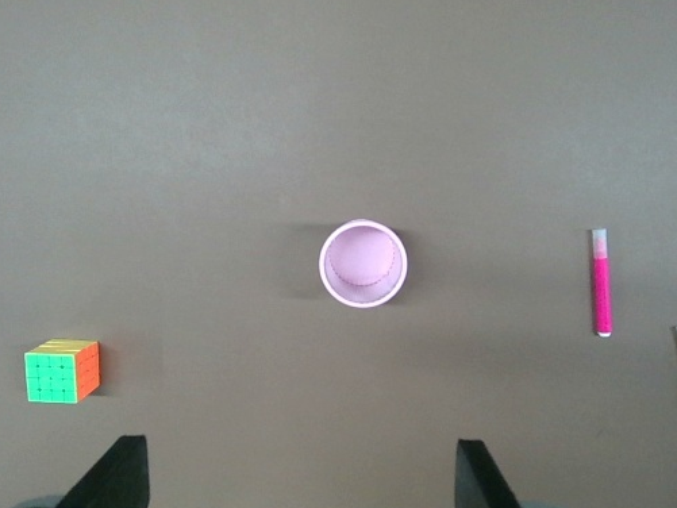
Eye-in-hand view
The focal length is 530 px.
camera-to-spot at pixel (433, 251) distance ... 63.7 centimetres
the pink cup at (361, 262) depth estimate ... 63.5 centimetres
camera depth of the pink marker at (600, 283) ... 62.8 centimetres
the spot at pixel (341, 487) distance from the pink marker at (600, 283) ... 41.5 centimetres
